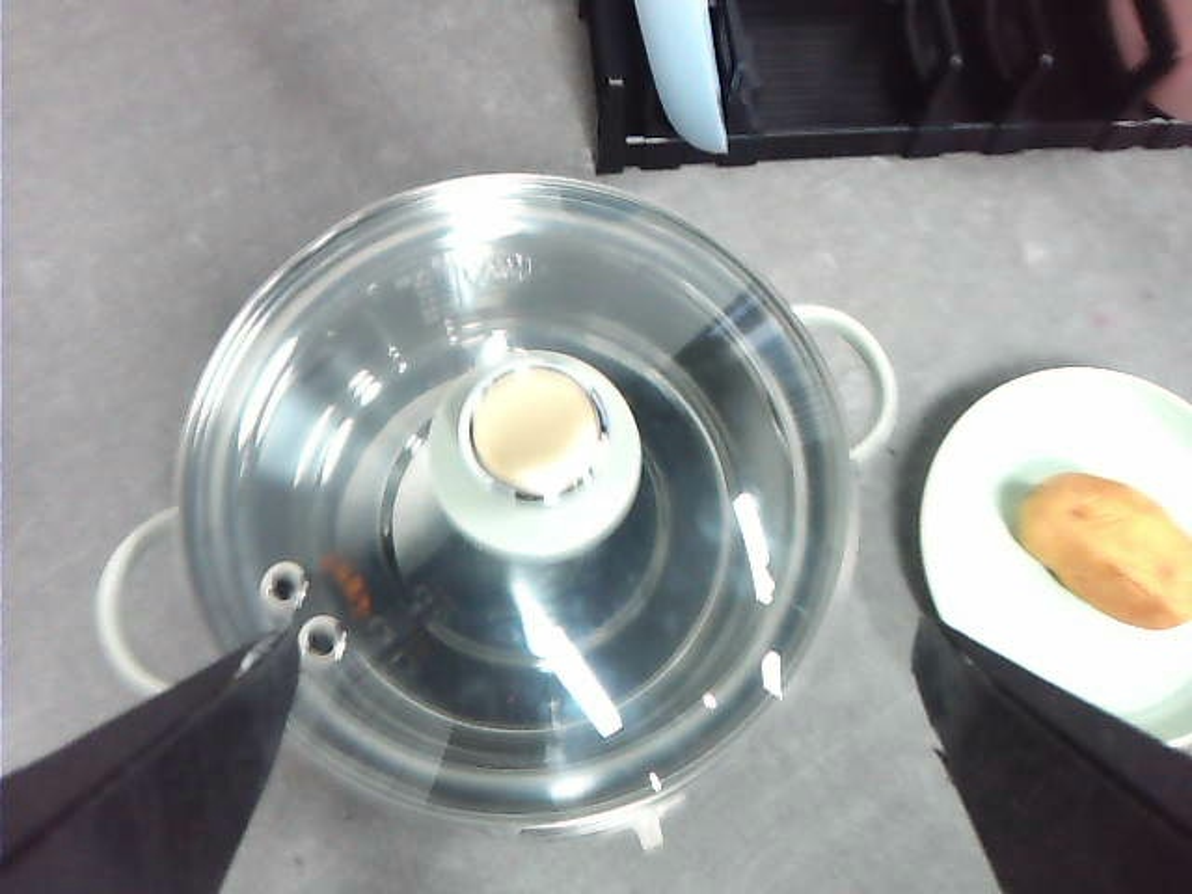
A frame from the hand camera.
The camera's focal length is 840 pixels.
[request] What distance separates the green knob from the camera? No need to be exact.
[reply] 26 cm
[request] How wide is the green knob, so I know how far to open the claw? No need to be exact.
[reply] 7 cm
